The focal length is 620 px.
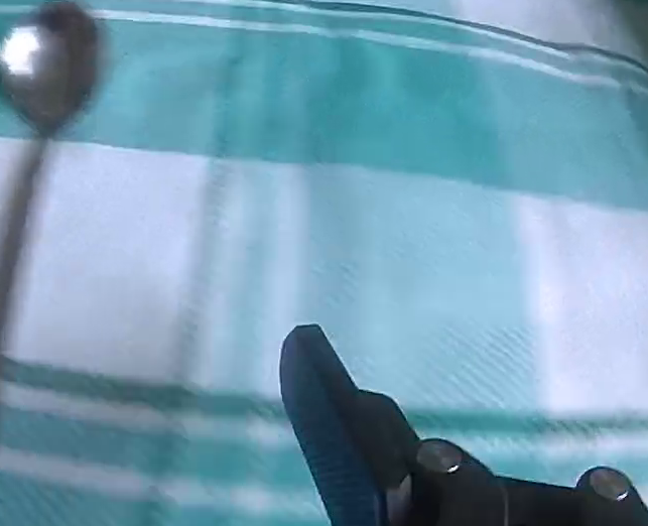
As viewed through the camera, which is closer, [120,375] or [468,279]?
[120,375]

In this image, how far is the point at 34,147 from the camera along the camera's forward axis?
175mm

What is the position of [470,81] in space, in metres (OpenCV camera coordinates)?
(0.060, -0.067, 0.232)

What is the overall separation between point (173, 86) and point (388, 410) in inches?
5.85

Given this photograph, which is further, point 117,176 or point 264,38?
point 264,38

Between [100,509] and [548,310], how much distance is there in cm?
13.2

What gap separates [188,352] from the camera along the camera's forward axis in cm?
15.0

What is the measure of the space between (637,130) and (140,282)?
0.689 feet

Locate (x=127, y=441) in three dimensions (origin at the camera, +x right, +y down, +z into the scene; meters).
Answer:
(-0.042, 0.042, 0.134)

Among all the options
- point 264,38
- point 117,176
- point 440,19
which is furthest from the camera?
point 440,19

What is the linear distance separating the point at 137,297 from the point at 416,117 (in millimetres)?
117

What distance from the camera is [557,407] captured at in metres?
0.161

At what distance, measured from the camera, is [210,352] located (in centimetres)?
15.1

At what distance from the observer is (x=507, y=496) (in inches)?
3.10

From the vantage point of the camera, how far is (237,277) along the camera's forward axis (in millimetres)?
164

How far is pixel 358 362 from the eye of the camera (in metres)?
0.158

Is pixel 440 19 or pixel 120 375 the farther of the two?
pixel 440 19

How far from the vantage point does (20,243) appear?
15.6 cm

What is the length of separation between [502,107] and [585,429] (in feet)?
0.403

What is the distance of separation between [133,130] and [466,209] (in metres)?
0.109

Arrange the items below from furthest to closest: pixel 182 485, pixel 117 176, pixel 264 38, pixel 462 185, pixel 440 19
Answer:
pixel 440 19
pixel 264 38
pixel 462 185
pixel 117 176
pixel 182 485

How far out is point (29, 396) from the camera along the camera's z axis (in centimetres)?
13.3

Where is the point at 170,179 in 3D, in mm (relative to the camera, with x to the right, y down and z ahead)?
(-45, -25, 178)
